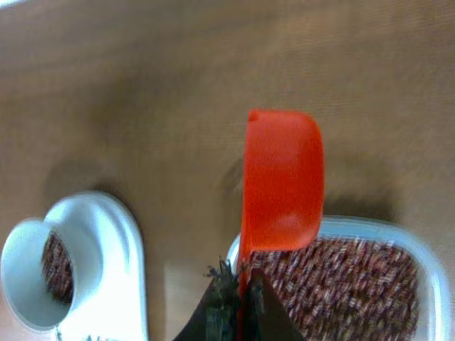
Q1. Shift needed to aim at the orange scoop near (x=282, y=152), excluding any forward motion? Report lengths in cm. Return JSON. Use signs: + is right and down.
A1. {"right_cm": 1.2, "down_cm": -3.5}

Q2. Need the left-right offset of the container near (x=337, y=227) wrt the fingertips. Report lengths in cm. Return JSON. Use signs: + is right.
A2. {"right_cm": 6.8}

